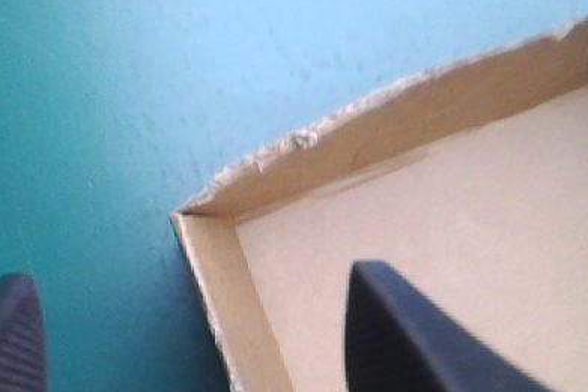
If the image were mistakenly rotated a full 360 degrees, which side of centre would the smooth teal-green cover seen at column 2, row 24 land on, right or left?
(a) left (b) right
Answer: a
Would the smooth teal-green cover seen at column 2, row 24 sit on the left once the photo is rotated through 180 degrees?
(a) yes (b) no
Answer: b
